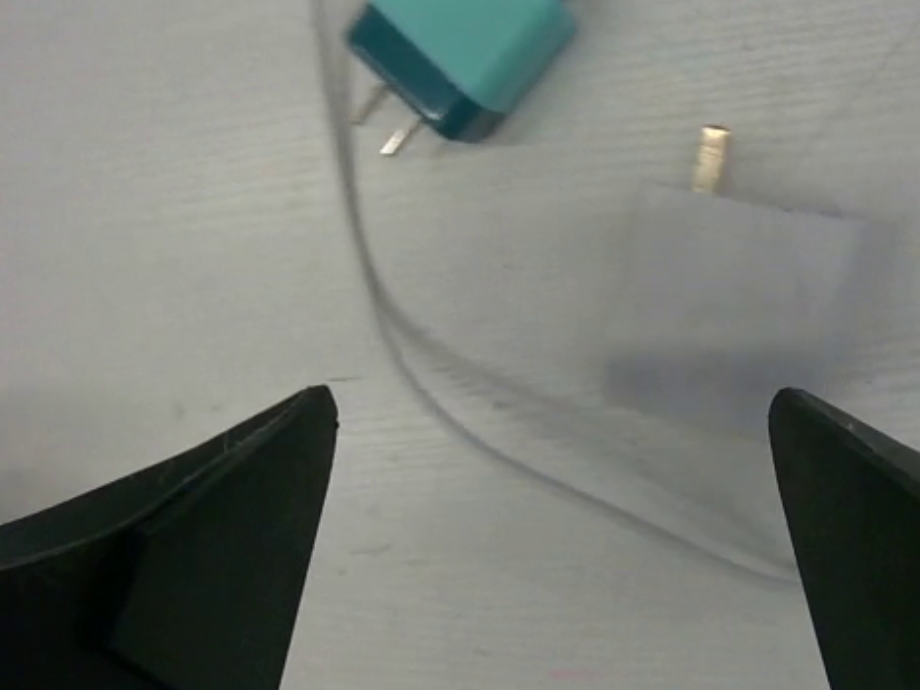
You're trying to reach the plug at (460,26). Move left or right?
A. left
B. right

A

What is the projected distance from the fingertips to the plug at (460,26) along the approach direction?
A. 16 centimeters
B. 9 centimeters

B

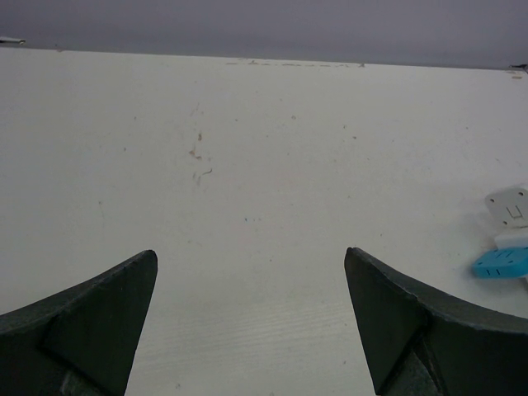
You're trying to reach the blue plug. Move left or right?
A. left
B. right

B

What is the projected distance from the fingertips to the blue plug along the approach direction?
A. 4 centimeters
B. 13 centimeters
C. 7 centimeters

B

